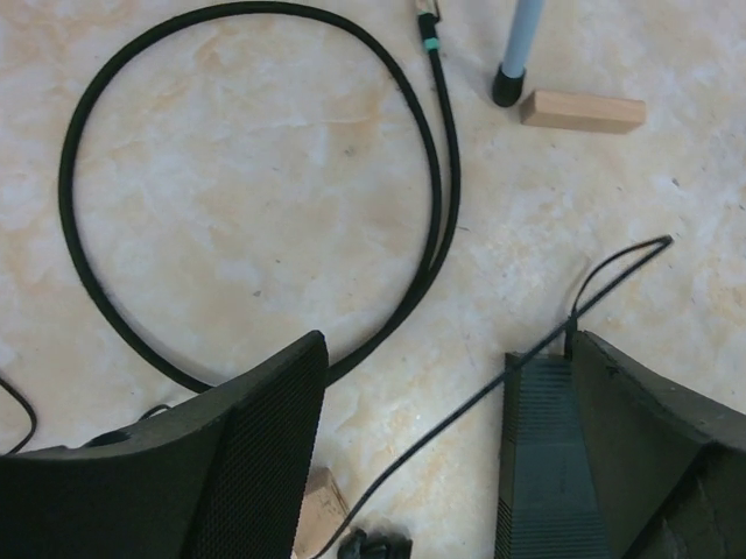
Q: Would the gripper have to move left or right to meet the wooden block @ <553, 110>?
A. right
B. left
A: A. right
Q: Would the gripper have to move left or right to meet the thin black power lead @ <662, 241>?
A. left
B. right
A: B. right
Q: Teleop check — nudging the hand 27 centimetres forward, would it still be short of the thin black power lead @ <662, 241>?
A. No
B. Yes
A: A. No
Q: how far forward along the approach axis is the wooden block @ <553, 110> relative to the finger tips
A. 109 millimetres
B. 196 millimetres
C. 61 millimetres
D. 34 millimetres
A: B. 196 millimetres
